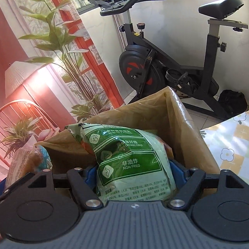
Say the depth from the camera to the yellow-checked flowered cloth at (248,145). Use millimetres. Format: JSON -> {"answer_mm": 279}
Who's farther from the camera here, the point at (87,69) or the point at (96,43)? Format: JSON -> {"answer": "point at (96,43)"}
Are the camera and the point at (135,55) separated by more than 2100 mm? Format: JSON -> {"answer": false}
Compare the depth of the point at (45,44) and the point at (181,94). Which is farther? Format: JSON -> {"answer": "point at (181,94)"}
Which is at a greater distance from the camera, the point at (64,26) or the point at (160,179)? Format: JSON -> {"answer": "point at (64,26)"}
